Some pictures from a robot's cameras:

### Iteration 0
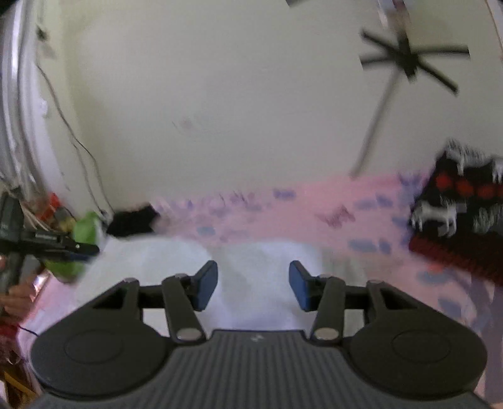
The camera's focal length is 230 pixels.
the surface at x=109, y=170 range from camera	71.7 centimetres
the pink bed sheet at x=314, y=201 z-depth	45.6 centimetres
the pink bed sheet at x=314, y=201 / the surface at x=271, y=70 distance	27.1 centimetres
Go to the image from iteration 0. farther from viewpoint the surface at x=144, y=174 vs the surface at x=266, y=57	the surface at x=144, y=174

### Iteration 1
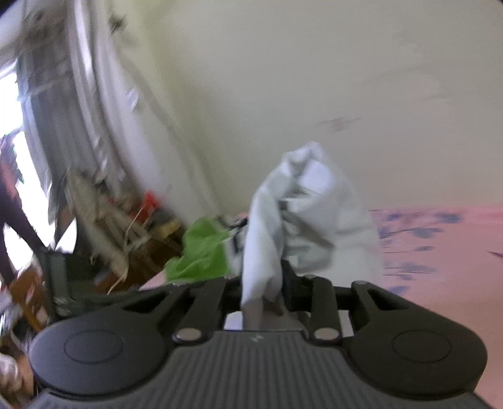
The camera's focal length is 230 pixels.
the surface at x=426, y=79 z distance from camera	25.7 centimetres
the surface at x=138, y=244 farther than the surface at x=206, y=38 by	25.8 centimetres
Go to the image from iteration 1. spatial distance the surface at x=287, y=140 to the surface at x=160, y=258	61.8 centimetres
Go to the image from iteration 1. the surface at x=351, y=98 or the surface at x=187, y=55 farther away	the surface at x=187, y=55
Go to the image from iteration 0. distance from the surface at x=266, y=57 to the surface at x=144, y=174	48.1 centimetres
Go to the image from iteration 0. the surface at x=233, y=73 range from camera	41.2 centimetres
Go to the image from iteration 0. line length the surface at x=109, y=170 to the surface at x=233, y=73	59.1 centimetres
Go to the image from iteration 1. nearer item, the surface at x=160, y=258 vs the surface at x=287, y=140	the surface at x=287, y=140
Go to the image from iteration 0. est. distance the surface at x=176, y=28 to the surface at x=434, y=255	66.3 centimetres
